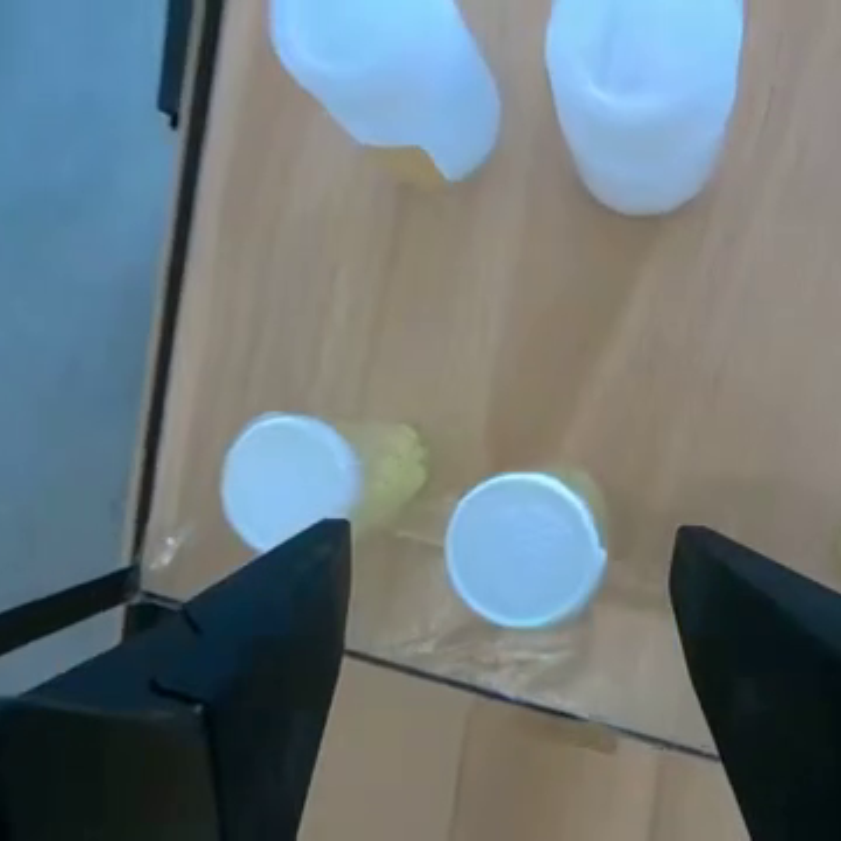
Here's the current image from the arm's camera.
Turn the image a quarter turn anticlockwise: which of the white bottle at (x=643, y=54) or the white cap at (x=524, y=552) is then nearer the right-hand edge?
the white cap

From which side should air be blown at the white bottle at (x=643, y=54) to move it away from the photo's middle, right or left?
left

